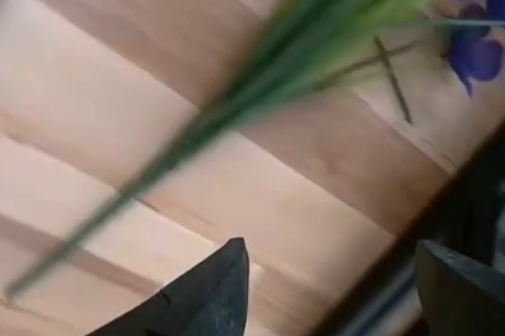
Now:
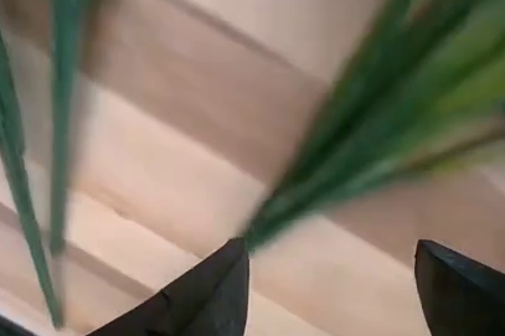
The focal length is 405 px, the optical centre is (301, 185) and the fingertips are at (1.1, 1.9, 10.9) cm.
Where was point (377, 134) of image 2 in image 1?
[298, 55]
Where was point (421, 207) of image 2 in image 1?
[316, 123]
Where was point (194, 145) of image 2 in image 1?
[121, 62]
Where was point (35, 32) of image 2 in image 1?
out of view
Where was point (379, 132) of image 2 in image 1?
[300, 53]
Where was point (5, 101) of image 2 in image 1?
out of view
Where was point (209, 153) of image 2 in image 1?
[137, 70]
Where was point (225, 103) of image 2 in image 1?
[162, 20]
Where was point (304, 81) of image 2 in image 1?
[239, 7]
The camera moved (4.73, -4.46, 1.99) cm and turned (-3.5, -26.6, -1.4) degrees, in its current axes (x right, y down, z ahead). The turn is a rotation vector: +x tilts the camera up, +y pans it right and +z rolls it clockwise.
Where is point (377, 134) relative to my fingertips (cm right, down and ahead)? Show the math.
Match in image 1: (298, 55)
Lens distortion: small
Without the rotation = (298, 55) rotated by (3.5, 26.6, 1.4) degrees = (507, 12)
Shift in x = 507 - 377 = 130 px
Pixels from centre = 507 - 301 = 206 px
Depth = (focal length × move right - pixels from centre × move ahead) / shift = (405 × 4.73 - 206 × 1.99) / 130 = (1915.65 - 409.94) / 130 = 1505.71 / 130 = 11.6 cm
Right of the camera = (x - centre x) × depth / focal length = (377 - 301) × 11.6 / 405 = 2.2 cm
Down from the camera = (y - centre y) × depth / focal length = (134 - 185) × 11.6 / 405 = -1.5 cm
From the fingertips = (right, down, depth) - fingertips = (2.2, -1.5, 11.6) - (1.1, 1.9, 10.9) = (1.1, -3.4, 0.7) cm
If I closed now, would that point be between the fingertips? no
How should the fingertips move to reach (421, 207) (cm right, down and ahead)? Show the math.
Match in image 1: (316, 123)
Lens distortion: small
Without the rotation = (316, 123) rotated by (3.5, 26.6, 1.4) degrees = (527, 89)
Shift in y = 89 - 207 = -118 px
Pixels from centre = 89 - 185 = -96 px
Depth = (focal length × move down - pixels from centre × move ahead) / shift = (405 × (-4.46) - (-96) × 1.99) / (-118) = (-1806.3 - (-191.04)) / (-118) = -1615.26 / (-118) = 13.7 cm
Right of the camera = (x - centre x) × depth / focal length = (421 - 301) × 13.7 / 405 = 4.1 cm
Down from the camera = (y - centre y) × depth / focal length = (207 - 185) × 13.7 / 405 = 0.7 cm
From the fingertips = (right, down, depth) - fingertips = (4.1, 0.7, 13.7) - (1.1, 1.9, 10.9) = (3.0, -1.2, 2.8) cm
If I closed now, would that point be between the fingertips? no
